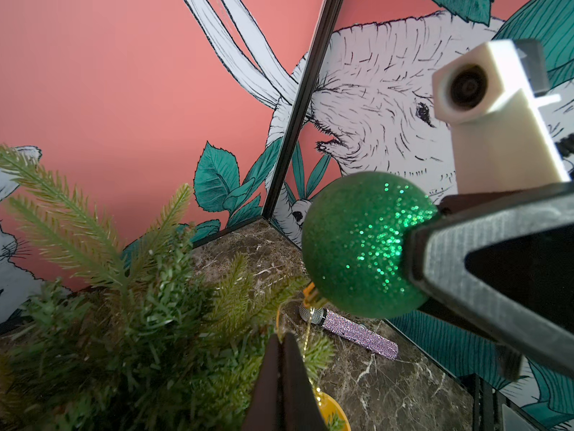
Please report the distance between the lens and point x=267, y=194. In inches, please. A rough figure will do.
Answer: Approx. 34 in.
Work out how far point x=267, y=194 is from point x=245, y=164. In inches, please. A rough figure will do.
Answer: Approx. 7 in.
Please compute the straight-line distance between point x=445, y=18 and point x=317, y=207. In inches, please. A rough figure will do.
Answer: Approx. 24 in.
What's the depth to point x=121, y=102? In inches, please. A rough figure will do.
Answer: Approx. 15 in.
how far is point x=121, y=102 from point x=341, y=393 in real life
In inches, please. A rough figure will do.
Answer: Approx. 25 in.
